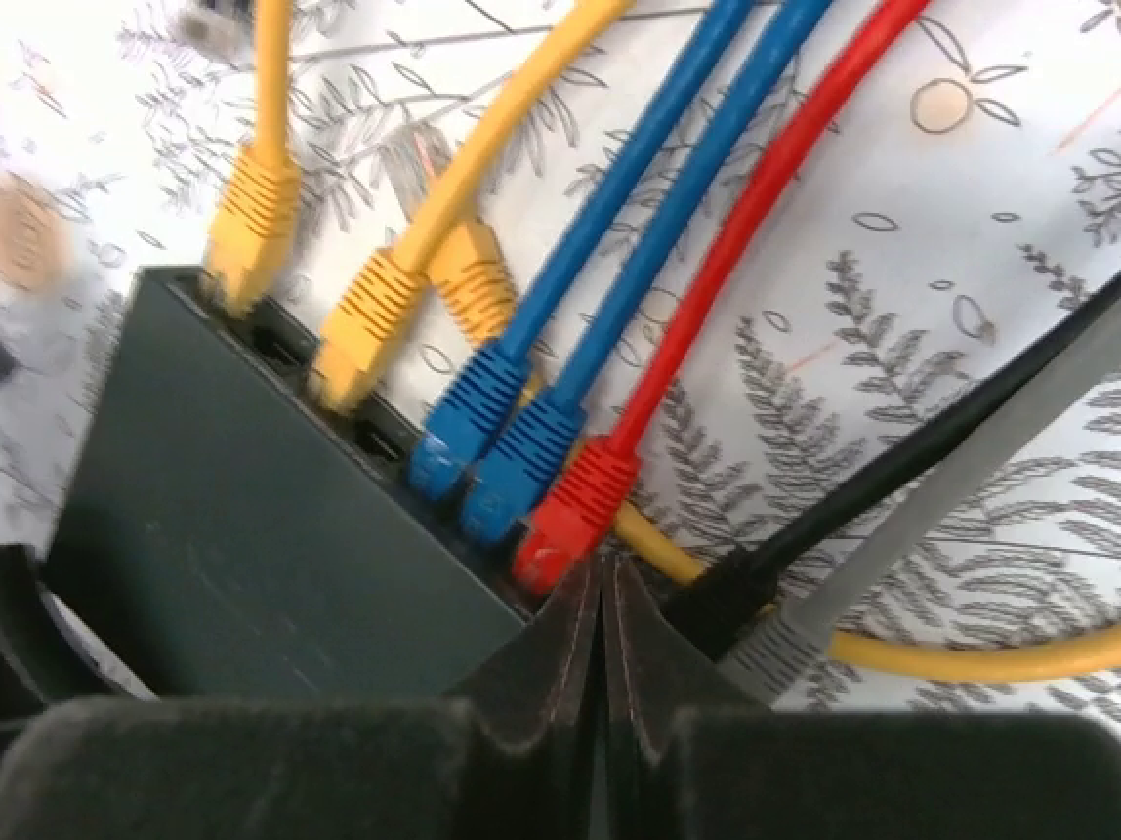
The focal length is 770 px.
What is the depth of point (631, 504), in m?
0.157
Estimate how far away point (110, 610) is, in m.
0.200
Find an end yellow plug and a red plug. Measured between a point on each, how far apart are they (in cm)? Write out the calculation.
End yellow plug: at (256, 219), depth ~ 15.6 cm
Red plug: at (573, 518), depth ~ 14.8 cm
Difference across the image ~ 8.9 cm
Depth difference = 15.6 - 14.8 = 0.8 cm
Straight-line distance = sqrt(difference across the image**2 + depth difference**2) = sqrt(8.9**2 + 0.8**2) = 8.9 cm
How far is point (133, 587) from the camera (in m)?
0.195
